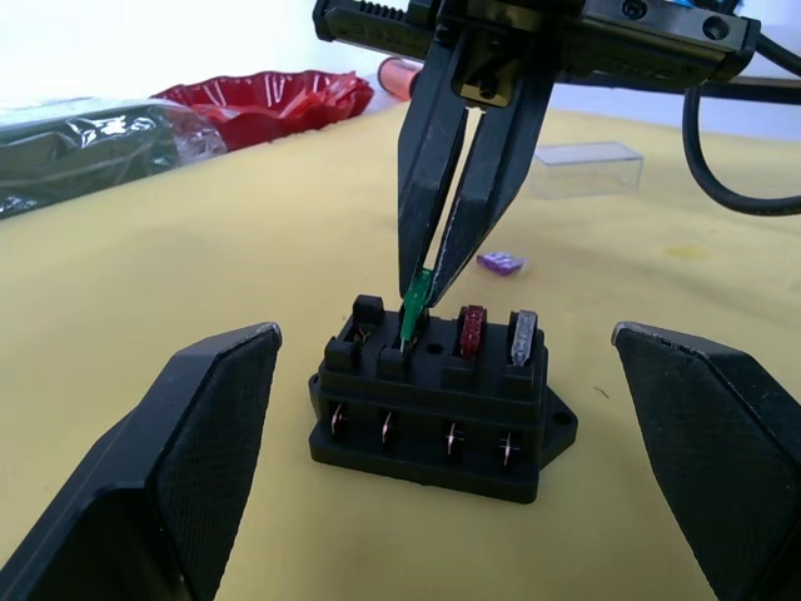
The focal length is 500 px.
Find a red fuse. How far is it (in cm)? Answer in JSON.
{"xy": [473, 313], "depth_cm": 14.3}
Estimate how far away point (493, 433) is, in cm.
13.5
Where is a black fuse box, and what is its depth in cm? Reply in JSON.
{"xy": [423, 413], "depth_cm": 13.8}
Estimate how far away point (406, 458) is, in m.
0.142
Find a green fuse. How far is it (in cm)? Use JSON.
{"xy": [416, 297], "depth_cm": 13.9}
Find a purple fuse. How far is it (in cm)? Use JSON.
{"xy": [502, 263], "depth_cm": 24.1}
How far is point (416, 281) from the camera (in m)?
0.137
